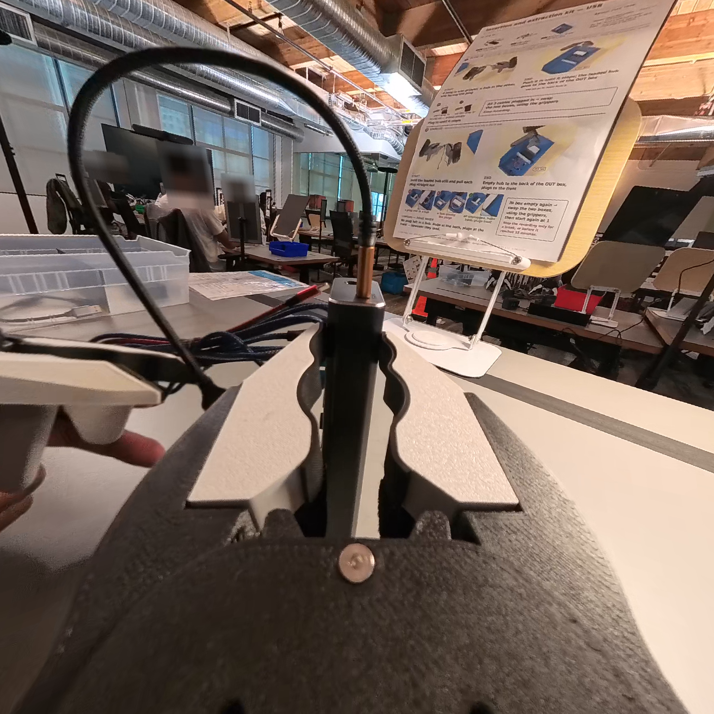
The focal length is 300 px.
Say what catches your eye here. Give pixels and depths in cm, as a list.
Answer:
- hub (353, 370): 13.4 cm

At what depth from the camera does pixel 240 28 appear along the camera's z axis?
444.9 centimetres

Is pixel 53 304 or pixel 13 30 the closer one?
pixel 53 304

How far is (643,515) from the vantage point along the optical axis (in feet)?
0.81

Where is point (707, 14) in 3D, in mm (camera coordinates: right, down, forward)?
(3770, -3682, 3219)

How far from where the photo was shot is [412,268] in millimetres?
4377

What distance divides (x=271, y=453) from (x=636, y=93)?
7188 millimetres

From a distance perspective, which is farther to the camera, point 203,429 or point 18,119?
point 18,119

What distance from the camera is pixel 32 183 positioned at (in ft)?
16.38

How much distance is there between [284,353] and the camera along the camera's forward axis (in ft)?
0.36

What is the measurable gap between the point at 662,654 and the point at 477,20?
5.28 meters

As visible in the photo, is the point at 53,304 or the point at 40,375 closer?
the point at 40,375

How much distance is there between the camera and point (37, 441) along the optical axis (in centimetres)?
12.3

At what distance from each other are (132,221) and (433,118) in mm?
3450

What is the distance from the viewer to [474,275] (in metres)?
2.06

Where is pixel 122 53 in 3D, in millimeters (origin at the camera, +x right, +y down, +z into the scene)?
(-3561, -4605, 4543)

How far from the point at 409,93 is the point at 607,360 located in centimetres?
439.2

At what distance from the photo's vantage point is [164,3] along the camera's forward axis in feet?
11.35
